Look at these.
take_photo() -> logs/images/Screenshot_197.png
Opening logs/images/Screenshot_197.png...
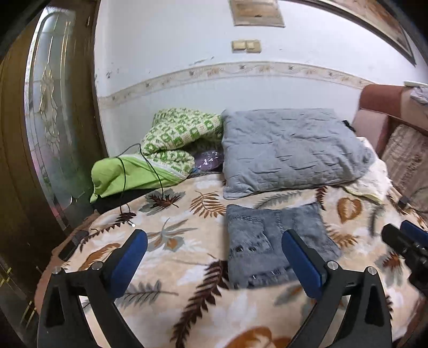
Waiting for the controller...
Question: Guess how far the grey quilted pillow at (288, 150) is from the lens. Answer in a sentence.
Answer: The distance from the camera to the grey quilted pillow at (288, 150) is 52.9 cm.

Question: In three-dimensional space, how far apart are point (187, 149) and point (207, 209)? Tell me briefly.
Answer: Going straight from point (187, 149) to point (207, 209) covers 36.4 cm.

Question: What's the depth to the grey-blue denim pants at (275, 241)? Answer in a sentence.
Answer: The grey-blue denim pants at (275, 241) appear at a camera distance of 29.1 cm.

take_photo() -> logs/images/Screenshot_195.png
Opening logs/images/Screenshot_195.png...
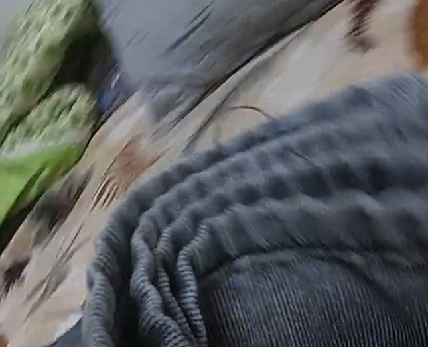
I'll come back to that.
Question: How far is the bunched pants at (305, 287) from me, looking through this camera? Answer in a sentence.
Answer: As far as I can tell, the bunched pants at (305, 287) are 11.3 cm from the camera.

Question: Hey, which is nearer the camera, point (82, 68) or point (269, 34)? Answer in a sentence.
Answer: Between point (82, 68) and point (269, 34), the one closer to the camera is point (269, 34).

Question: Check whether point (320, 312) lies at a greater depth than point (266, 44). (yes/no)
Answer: no

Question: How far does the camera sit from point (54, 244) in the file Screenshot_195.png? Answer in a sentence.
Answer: The camera is separated from point (54, 244) in the file Screenshot_195.png by 60.9 cm.

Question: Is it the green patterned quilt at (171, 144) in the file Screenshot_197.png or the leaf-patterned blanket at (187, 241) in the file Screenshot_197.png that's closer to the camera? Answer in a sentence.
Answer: Between the green patterned quilt at (171, 144) in the file Screenshot_197.png and the leaf-patterned blanket at (187, 241) in the file Screenshot_197.png, the one closer to the camera is the leaf-patterned blanket.

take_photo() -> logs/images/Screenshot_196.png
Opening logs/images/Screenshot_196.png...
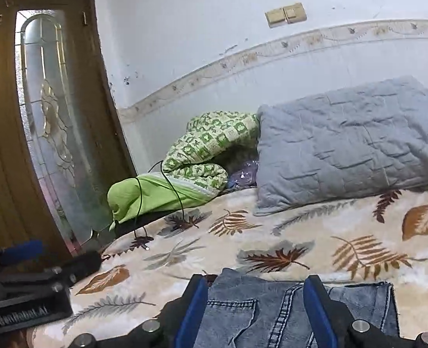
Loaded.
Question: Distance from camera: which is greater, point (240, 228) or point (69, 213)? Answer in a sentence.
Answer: Of point (240, 228) and point (69, 213), the one with the larger depth is point (69, 213).

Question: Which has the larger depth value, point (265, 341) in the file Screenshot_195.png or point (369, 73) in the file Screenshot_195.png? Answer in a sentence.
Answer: Of the pair point (265, 341) in the file Screenshot_195.png and point (369, 73) in the file Screenshot_195.png, the one farther out is point (369, 73) in the file Screenshot_195.png.

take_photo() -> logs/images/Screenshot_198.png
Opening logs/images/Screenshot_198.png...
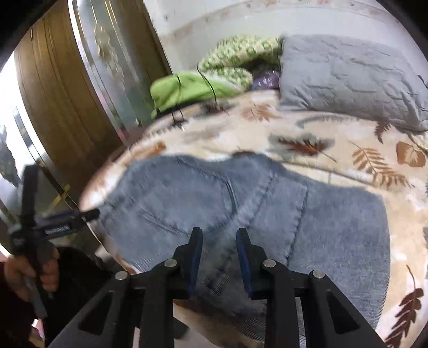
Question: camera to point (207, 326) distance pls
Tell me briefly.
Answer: Point (207, 326) has a depth from the camera of 13.1 cm.

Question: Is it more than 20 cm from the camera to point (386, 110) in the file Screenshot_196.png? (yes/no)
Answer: yes

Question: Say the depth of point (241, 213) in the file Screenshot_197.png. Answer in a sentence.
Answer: The estimated depth of point (241, 213) in the file Screenshot_197.png from the camera is 38.5 cm.

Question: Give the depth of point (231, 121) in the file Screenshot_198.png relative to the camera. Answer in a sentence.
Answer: The range from the camera to point (231, 121) in the file Screenshot_198.png is 45.6 cm.

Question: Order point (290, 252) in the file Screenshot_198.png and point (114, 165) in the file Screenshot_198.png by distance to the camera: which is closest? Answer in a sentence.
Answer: Between point (290, 252) in the file Screenshot_198.png and point (114, 165) in the file Screenshot_198.png, the one closer to the camera is point (290, 252) in the file Screenshot_198.png.

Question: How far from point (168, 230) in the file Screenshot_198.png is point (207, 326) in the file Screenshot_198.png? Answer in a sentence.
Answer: The 3D distance between point (207, 326) in the file Screenshot_198.png and point (168, 230) in the file Screenshot_198.png comes to 13.1 cm.

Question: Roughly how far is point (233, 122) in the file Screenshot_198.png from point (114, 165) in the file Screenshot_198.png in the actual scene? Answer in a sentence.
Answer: The real-world distance between point (233, 122) in the file Screenshot_198.png and point (114, 165) in the file Screenshot_198.png is approximately 41.4 cm.

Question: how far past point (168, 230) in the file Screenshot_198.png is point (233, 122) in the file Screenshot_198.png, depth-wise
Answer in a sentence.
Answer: The depth of point (233, 122) in the file Screenshot_198.png exceeds that of point (168, 230) in the file Screenshot_198.png by 23.6 cm.

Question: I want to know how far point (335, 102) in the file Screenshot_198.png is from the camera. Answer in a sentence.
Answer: Point (335, 102) in the file Screenshot_198.png is at a depth of 33.5 cm.

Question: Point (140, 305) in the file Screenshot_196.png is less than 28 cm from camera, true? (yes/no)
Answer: no

